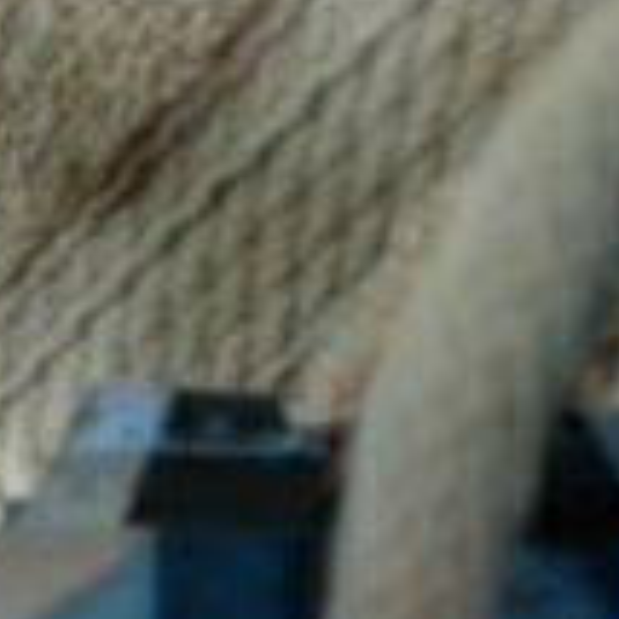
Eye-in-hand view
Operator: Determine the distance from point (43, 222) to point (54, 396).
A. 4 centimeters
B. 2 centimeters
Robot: B. 2 centimeters
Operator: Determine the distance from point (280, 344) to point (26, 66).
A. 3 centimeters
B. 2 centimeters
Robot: A. 3 centimeters
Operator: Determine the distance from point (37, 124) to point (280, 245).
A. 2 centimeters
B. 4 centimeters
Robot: A. 2 centimeters
